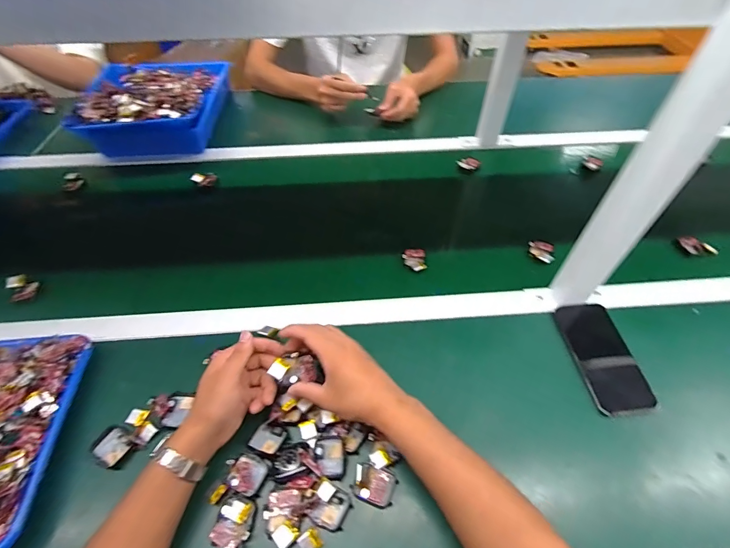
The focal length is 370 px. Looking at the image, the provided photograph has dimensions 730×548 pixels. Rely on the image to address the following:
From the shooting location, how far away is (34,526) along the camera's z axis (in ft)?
1.26

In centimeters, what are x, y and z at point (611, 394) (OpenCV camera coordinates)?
(32.8, 16.0, 48.9)

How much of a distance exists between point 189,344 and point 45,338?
176 mm

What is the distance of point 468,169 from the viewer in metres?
0.76

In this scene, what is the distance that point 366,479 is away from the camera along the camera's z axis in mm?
412

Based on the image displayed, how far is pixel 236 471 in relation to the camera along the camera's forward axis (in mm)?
416

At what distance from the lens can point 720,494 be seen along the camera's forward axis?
16.54 inches

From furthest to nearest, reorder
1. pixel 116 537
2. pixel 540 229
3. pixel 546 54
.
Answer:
pixel 546 54 > pixel 540 229 > pixel 116 537

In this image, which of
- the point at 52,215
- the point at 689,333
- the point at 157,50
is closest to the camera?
the point at 689,333

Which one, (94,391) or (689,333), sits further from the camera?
(689,333)

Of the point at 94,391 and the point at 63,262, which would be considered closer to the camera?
the point at 94,391

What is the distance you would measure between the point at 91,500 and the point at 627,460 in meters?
0.65

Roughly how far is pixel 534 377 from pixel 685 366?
0.19m

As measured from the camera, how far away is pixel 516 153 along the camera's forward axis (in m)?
0.79

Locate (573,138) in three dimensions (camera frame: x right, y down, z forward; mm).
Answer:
(451, -293, 794)

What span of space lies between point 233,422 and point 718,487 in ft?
1.84

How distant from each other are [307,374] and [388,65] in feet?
3.01

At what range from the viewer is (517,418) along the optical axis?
0.57m

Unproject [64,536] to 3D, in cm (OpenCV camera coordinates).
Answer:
(-31.5, 27.5, 39.3)

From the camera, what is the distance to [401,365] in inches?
24.49

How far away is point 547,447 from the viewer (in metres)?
0.55

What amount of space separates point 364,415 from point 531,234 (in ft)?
2.05

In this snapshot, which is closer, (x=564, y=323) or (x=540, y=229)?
(x=564, y=323)
